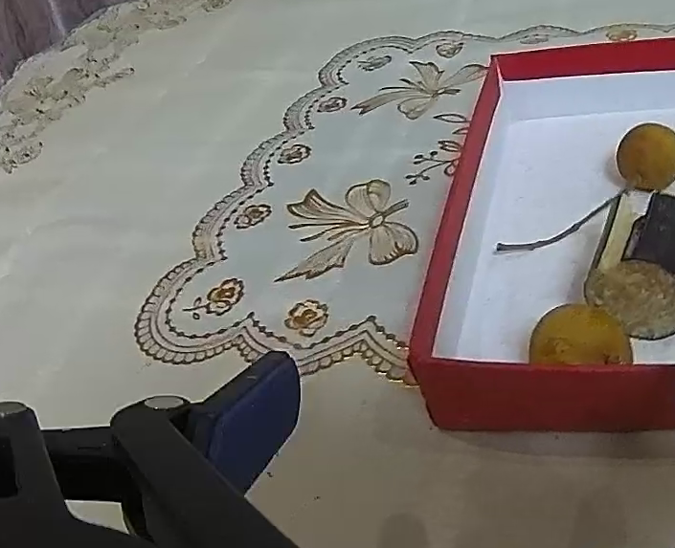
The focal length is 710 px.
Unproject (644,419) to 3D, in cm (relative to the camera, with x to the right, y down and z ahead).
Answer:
(8.1, 4.1, 18.0)

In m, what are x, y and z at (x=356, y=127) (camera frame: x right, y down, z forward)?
(0.009, -0.077, 0.373)

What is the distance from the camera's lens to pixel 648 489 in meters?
0.173

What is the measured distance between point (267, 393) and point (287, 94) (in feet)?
1.105

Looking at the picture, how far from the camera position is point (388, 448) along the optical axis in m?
0.213

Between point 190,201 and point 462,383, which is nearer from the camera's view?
point 462,383

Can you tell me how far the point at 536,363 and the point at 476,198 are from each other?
0.107 meters

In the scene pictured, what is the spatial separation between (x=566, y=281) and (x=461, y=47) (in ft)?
0.743

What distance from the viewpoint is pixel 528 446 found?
19.7 centimetres

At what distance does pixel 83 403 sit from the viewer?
0.269 metres

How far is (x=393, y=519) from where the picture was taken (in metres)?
0.193

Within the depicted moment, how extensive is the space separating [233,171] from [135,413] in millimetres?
284

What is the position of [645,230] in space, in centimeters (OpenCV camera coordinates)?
(9.0, -1.2, 19.7)

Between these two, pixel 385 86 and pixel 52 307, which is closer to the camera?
pixel 52 307

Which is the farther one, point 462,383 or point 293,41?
point 293,41

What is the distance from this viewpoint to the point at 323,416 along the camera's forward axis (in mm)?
230

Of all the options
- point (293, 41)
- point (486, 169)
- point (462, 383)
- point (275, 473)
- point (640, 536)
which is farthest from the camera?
point (293, 41)

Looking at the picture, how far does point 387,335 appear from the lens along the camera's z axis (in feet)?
0.819

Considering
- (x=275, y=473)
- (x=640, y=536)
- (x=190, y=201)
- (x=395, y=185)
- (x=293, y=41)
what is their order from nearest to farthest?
(x=640, y=536) < (x=275, y=473) < (x=395, y=185) < (x=190, y=201) < (x=293, y=41)

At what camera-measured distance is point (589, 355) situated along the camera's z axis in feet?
0.603

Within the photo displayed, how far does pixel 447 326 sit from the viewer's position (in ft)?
0.735

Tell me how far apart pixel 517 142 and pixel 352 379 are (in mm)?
143

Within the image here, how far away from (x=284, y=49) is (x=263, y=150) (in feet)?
0.468
